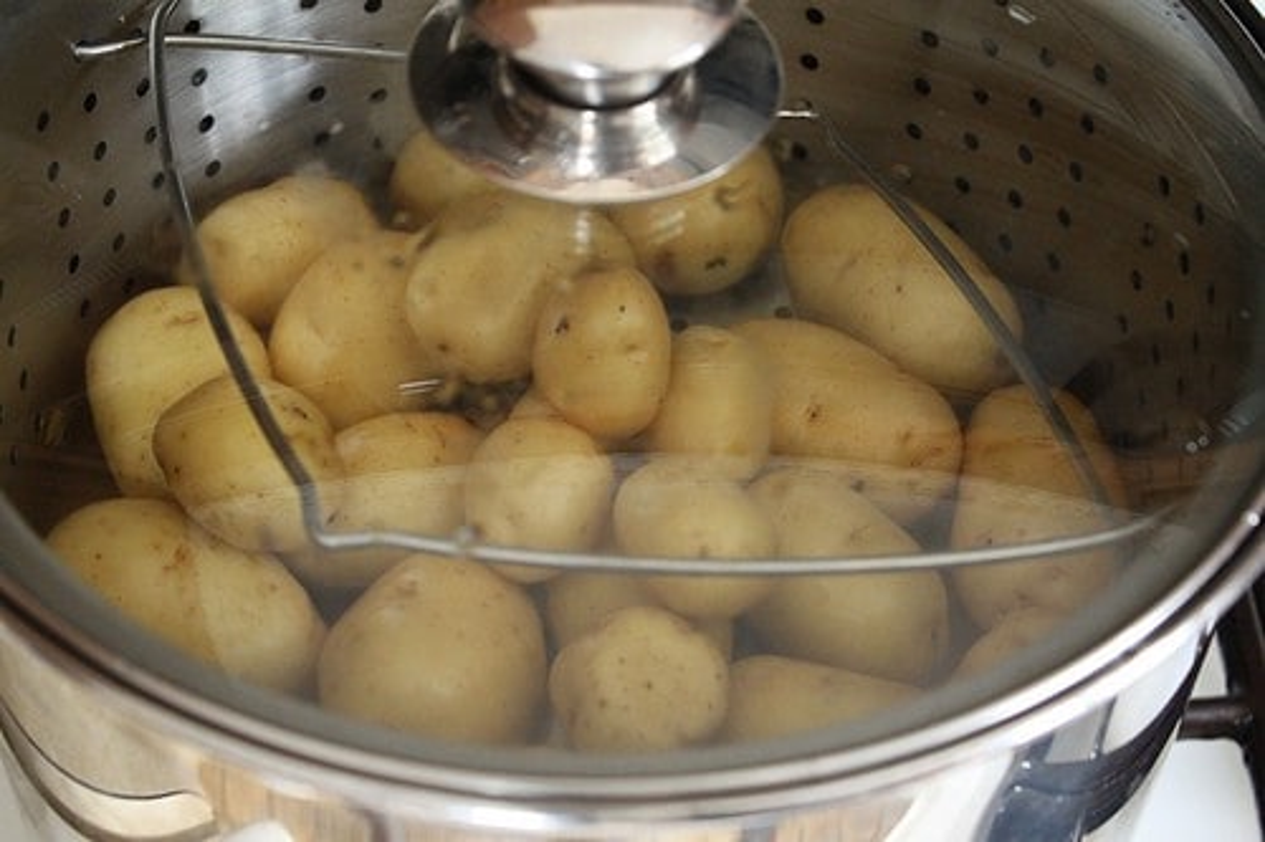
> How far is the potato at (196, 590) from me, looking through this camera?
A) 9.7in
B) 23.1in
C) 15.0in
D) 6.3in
B) 23.1in
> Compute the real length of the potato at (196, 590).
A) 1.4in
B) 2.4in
B) 2.4in
